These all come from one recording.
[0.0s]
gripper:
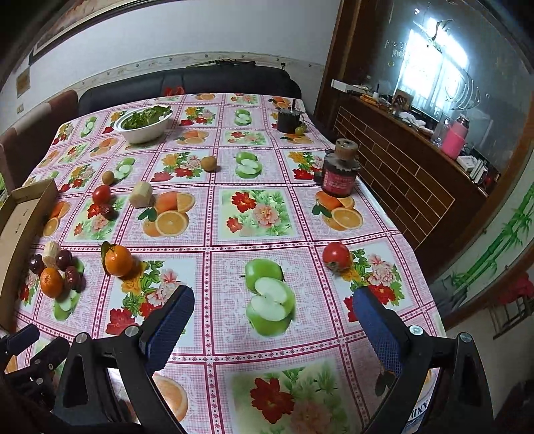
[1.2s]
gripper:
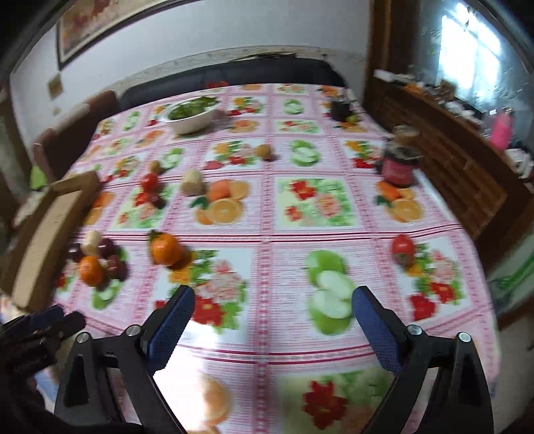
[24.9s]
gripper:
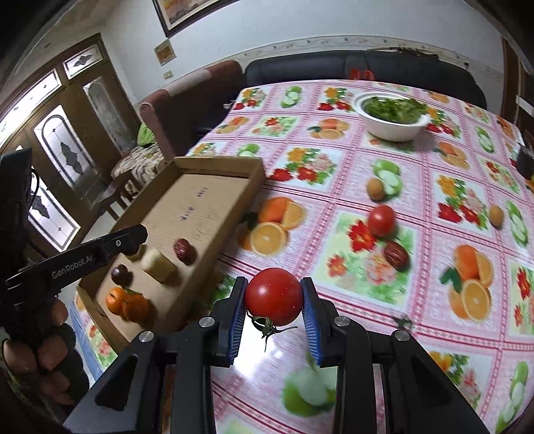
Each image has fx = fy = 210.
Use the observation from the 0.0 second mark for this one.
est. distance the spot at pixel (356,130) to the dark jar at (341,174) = 950 millimetres
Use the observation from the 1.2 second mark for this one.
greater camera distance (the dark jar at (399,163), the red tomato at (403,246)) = the dark jar
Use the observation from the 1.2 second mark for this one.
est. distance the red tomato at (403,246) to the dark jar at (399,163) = 137 millimetres
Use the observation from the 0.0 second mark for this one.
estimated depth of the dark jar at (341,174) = 291 millimetres
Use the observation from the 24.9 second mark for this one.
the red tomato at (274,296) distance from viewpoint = 95 millimetres
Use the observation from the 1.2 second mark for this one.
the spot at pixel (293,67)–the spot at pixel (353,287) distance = 1593 millimetres
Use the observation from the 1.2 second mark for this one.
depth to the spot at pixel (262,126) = 414 millimetres
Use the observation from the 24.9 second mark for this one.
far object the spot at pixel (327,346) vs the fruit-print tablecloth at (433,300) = the fruit-print tablecloth at (433,300)
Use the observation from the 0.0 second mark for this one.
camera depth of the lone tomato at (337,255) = 213 millimetres
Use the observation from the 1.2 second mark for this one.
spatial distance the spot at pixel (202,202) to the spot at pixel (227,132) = 217 millimetres
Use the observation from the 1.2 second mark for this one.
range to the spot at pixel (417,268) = 185 millimetres
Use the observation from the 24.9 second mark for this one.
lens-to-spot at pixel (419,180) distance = 229 millimetres
